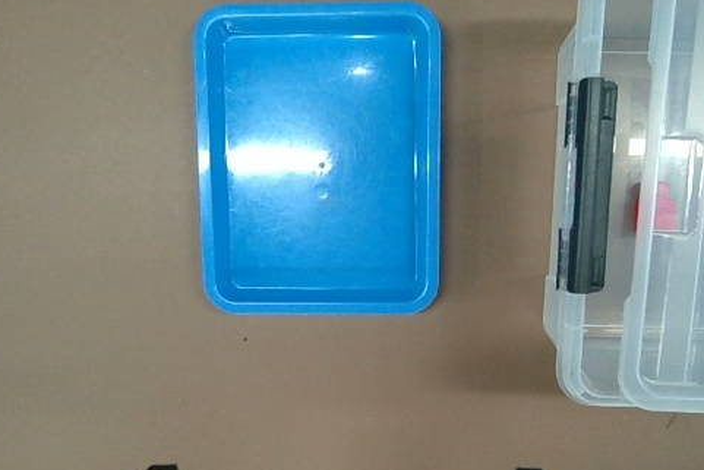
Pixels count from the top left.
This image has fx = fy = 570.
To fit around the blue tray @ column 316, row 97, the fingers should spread 26 cm.
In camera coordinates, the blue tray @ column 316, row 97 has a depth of 63 cm.
